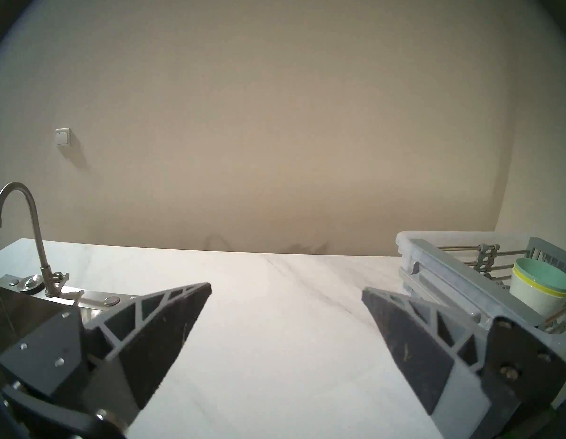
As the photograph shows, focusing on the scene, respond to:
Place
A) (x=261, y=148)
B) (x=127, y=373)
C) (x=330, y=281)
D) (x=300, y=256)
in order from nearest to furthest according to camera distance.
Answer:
(x=127, y=373) < (x=330, y=281) < (x=300, y=256) < (x=261, y=148)

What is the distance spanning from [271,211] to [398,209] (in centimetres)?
60.9

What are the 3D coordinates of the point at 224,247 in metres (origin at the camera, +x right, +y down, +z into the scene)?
(-0.271, 0.127, 1.060)

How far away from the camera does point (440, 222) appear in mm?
1114

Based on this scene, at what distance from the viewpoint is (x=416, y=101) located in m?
0.914

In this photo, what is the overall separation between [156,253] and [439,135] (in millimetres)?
1275

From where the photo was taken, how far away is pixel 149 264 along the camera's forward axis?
0.670 meters

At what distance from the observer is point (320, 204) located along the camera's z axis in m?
1.029

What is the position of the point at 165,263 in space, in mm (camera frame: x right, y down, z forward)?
(-362, 136, 687)

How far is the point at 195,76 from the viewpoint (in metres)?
0.820

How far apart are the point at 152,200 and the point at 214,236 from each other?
0.310m

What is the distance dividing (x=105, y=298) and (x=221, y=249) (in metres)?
0.590

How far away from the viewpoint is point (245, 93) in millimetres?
857

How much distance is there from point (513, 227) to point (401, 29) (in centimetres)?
116.5

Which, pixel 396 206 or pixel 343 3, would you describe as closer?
pixel 343 3

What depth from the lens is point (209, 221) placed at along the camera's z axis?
1.015 m

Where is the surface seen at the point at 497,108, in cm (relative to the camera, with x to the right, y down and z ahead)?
(110.2, -57.7, 94.4)

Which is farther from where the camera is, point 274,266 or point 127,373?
point 274,266

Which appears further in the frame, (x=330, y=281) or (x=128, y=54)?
(x=128, y=54)

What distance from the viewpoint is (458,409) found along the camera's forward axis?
4.5cm

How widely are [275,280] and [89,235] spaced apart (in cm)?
96.8

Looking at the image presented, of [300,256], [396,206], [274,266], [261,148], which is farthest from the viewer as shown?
[396,206]

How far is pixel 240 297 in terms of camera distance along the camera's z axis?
55.6 centimetres
